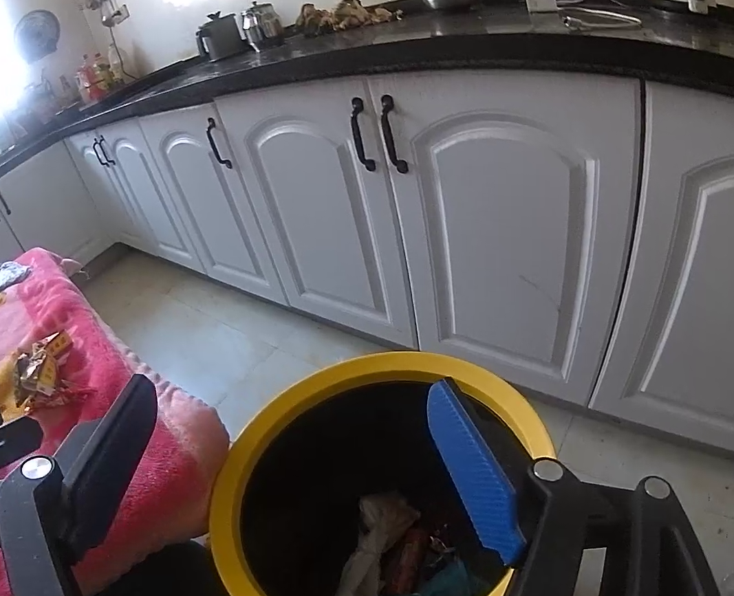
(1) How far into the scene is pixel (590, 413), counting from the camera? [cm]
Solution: 78.5 centimetres.
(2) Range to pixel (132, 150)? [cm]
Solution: 112.6 centimetres.
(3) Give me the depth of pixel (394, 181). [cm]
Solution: 67.5 centimetres.
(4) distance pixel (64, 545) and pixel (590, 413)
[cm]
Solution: 92.6 centimetres.
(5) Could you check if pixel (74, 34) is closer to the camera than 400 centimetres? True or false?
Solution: True.
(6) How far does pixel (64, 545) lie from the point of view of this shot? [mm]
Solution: 59 millimetres.
